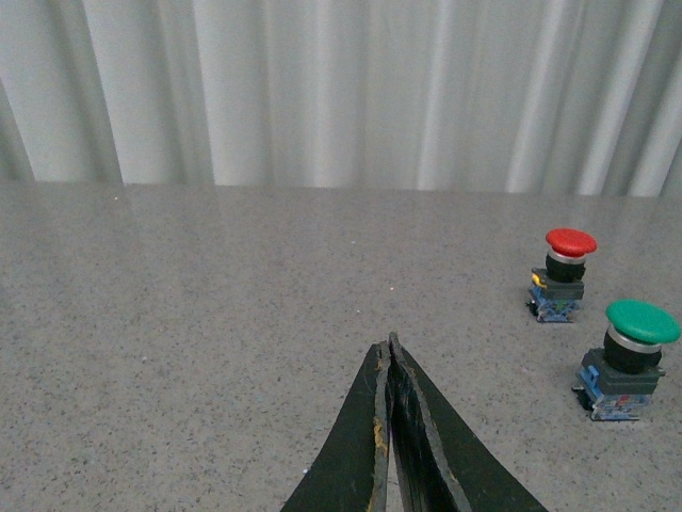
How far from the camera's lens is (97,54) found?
0.582 meters

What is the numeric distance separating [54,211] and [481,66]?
63.3cm

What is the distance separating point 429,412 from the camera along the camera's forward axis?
0.074 meters

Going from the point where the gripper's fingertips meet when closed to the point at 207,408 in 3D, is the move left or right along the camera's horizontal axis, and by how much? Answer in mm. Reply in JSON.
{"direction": "left", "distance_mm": 99}

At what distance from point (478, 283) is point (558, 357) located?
117mm

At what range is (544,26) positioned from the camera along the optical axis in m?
0.555

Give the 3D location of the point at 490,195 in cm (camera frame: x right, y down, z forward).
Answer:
(23.6, -10.5, 66.9)

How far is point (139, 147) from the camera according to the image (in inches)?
25.93

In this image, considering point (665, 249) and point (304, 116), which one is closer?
point (665, 249)

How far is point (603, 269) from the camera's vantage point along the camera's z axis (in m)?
0.458

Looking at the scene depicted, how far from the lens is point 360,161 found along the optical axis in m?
0.669

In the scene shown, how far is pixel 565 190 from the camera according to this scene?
2.229ft

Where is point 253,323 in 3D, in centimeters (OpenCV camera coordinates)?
(-7.6, 5.3, 36.9)

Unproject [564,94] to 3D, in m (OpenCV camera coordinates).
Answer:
(0.324, -0.243, 0.611)

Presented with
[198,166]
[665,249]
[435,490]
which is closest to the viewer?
[435,490]

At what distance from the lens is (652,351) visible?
25.0cm

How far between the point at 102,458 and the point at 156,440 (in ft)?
0.098

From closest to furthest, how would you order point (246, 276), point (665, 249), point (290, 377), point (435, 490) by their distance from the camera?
point (435, 490)
point (290, 377)
point (246, 276)
point (665, 249)

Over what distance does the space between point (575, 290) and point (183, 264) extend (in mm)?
383

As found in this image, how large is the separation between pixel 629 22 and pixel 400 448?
70.2cm

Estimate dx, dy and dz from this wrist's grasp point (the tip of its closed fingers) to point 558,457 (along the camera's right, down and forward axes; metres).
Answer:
(0.123, 0.096, 0.153)

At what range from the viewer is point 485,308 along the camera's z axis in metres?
0.391

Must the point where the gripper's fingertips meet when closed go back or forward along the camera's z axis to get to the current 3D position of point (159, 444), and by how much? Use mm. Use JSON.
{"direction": "forward", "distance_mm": 158}

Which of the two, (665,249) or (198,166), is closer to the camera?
(665,249)

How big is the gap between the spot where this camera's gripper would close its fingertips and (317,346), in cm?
24.7

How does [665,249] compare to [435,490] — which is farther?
[665,249]

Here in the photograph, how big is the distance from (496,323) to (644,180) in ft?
1.562
